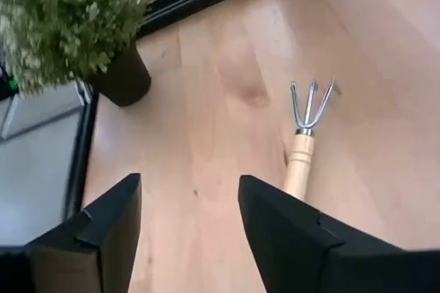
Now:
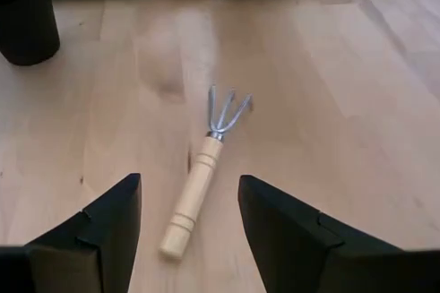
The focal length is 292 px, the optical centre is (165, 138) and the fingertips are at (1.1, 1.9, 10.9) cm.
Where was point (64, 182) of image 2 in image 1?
[183, 196]
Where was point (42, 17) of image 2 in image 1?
[134, 68]
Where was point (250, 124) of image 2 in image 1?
[341, 108]
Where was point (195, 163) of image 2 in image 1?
[290, 161]
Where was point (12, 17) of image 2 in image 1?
[113, 74]
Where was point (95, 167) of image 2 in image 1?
[204, 179]
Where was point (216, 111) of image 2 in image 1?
[301, 107]
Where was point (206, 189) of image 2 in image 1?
[306, 184]
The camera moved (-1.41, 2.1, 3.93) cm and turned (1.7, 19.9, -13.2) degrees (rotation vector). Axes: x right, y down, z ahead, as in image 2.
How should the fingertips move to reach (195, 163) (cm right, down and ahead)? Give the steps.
Match in image 1: (290, 161)
Lens distortion: small
With the camera's turn undone = (290, 161) rotated by (-1.7, -19.9, 13.2) degrees = (174, 182)
Shift in x = 174 - 195 = -21 px
Pixels from centre = 174 - 165 = 9 px
Depth = (focal length · move right - pixels from centre · move ahead) / shift = (292 · (-1.41) - 9 · 3.93) / (-21) = (-411.72 - 35.37) / (-21) = -447.09 / (-21) = 21.3 cm
Right of the camera = (x - centre x) · depth / focal length = (195 - 165) · 21.3 / 292 = 2.2 cm
Down from the camera = (y - centre y) · depth / focal length = (163 - 138) · 21.3 / 292 = 1.8 cm
From the fingertips = (right, down, depth) - fingertips = (2.2, 1.8, 21.3) - (1.1, 1.9, 10.9) = (1.1, -0.1, 10.4) cm
Between the fingers? no
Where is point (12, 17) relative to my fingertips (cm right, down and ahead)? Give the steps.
Match in image 1: (113, 74)
Lens distortion: small
With the camera's turn undone = (113, 74) rotated by (-1.7, -19.9, 13.2) degrees = (16, 52)
Shift in y = 52 - 17 = 35 px
Pixels from centre = 52 - 138 = -86 px
Depth = (focal length · move down - pixels from centre · move ahead) / shift = (292 · 2.1 - (-86) · 3.93) / 35 = (613.2 - (-337.98)) / 35 = 951.18 / 35 = 27.2 cm
Right of the camera ≈ -14.4 cm
Down from the camera ≈ -11.4 cm
From the fingertips = (right, down, depth) - fingertips = (-14.4, -11.4, 27.2) - (1.1, 1.9, 10.9) = (-15.5, -13.3, 16.3) cm
Between the fingers? no
